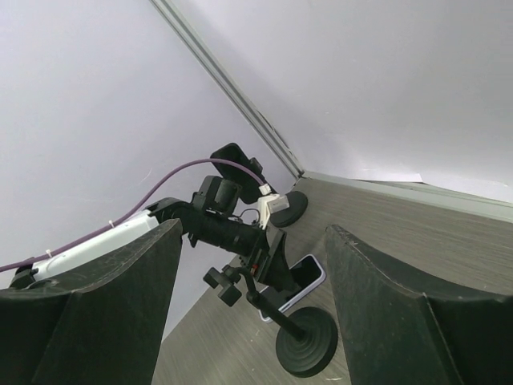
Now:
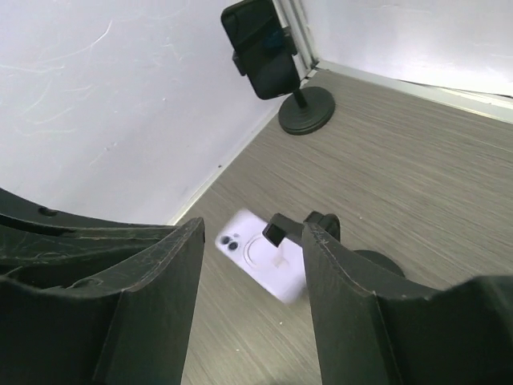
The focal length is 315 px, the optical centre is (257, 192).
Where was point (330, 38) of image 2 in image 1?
[305, 156]
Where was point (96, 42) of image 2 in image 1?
[143, 181]
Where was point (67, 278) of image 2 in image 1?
moved
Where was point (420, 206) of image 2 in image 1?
hidden
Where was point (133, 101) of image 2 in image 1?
hidden
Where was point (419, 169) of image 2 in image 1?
hidden
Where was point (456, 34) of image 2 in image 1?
[367, 147]
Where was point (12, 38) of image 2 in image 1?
[98, 186]
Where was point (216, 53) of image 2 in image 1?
hidden
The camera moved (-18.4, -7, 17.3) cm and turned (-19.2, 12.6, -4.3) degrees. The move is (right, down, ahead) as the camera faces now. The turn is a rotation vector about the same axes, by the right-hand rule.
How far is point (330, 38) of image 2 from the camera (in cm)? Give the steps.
Same point in image 1: (305, 156)
Lens distortion: small
Without the rotation = (305, 156) rotated by (19.2, -12.6, 4.3) degrees = (243, 43)
Parallax in x = 243 - 330 = -87 px
Pixels from centre = 243 - 257 = -14 px
Depth = (focal length * move right - pixels from centre * move ahead) / parallax = (315 * (-18.4) - (-14) * 17.3) / (-87) = (-5796 - (-242.2)) / (-87) = -5553.8 / (-87) = 63.8 cm
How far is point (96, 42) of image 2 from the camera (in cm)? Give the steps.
Same point in image 1: (143, 181)
Lens distortion: small
Without the rotation = (143, 181) rotated by (19.2, -12.6, 4.3) degrees = (48, 47)
Parallax in x = 48 - 96 = -48 px
Pixels from centre = 48 - 257 = -209 px
Depth = (focal length * move right - pixels from centre * move ahead) / parallax = (315 * (-18.4) - (-209) * 17.3) / (-48) = (-5796 - (-3615.7)) / (-48) = -2180.3 / (-48) = 45.4 cm
